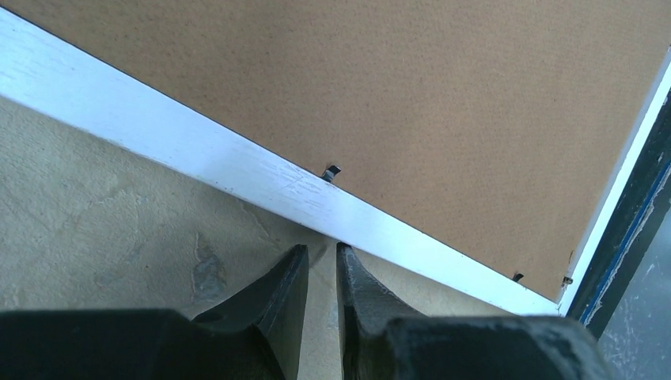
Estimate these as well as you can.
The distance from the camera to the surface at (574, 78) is 20.0 centimetres.
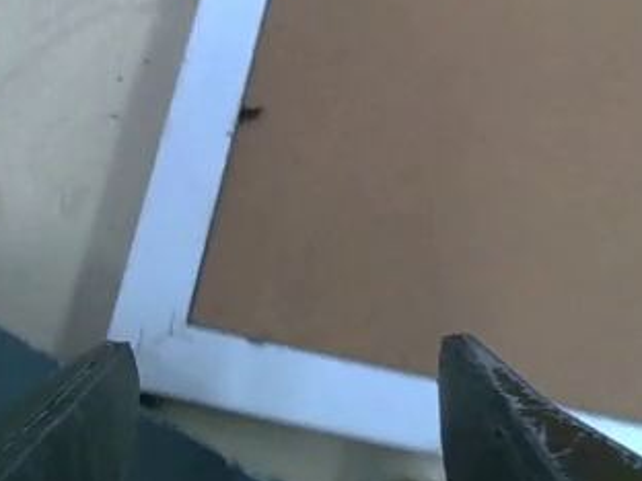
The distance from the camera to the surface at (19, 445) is 9.5 centimetres.
